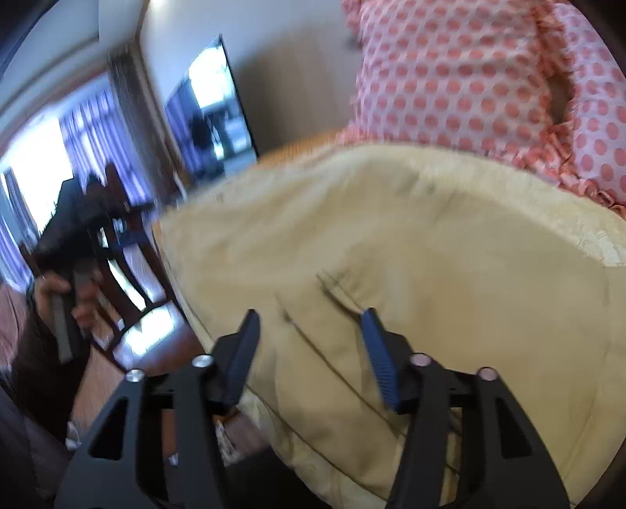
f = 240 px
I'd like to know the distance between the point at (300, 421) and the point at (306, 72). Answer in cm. Roughly 86.2 cm
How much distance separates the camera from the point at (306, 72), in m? Roughly 0.622 m
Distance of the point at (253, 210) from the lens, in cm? Roughly 29.5 cm
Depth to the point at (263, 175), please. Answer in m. Roughly 0.400 m
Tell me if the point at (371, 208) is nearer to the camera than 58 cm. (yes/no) Yes
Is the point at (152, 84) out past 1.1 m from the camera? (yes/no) Yes
